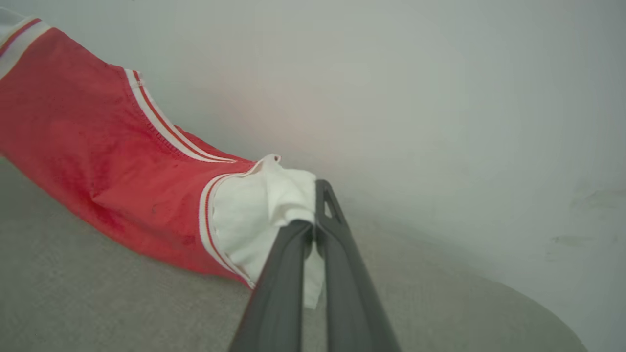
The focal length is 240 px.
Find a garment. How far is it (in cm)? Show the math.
Pixel: (129, 170)
Opposite edges: (79, 216), (157, 107)
Span in pixels = √((157 - 79)² + (216 - 107)²) = 134 px
Actual span ≈ 13.4 cm
Depth = focal length × actual span / span in pixels = 240 × 13.4 / 134 = 24.0 cm
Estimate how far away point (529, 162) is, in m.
0.34
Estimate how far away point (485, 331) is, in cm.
24.3
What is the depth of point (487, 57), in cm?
29.7
